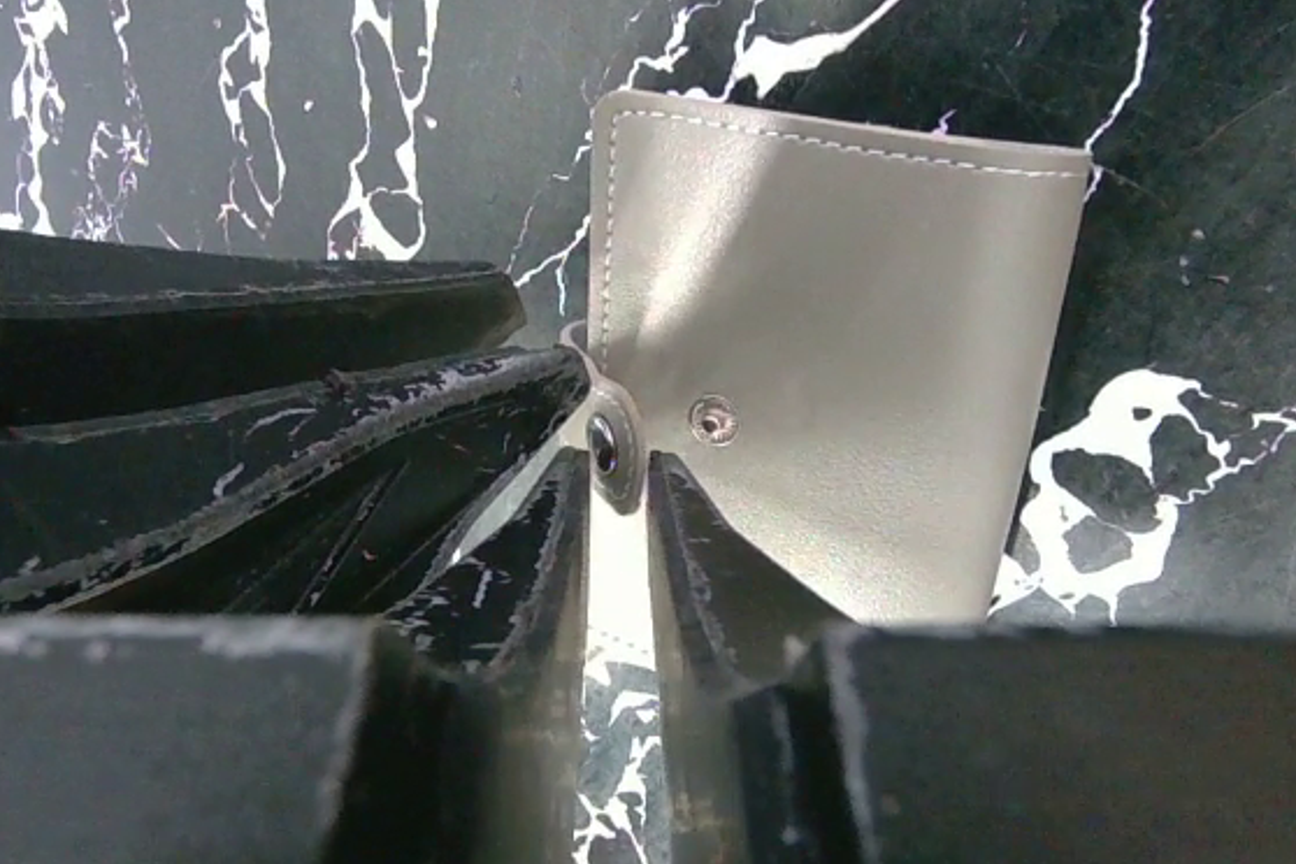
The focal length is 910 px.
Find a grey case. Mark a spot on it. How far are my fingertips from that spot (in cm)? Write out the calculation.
Where the fingertips would meet: pixel (620, 477), depth ≈ 14.9 cm
Grey case: pixel (851, 279), depth ≈ 13.5 cm
Ahead = object depth - fingertip depth = 13.5 - 14.9 = -1.4 cm
Right of the fingertips ≈ 3.4 cm
Down from the fingertips ≈ -3.1 cm
Distance = √(ahead² + right² + down²) = √((-1.4)² + 3.4² + (-3.1)²) = 4.8 cm
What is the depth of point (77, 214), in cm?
28.7
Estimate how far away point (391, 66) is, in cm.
19.7
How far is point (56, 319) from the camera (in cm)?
9.6
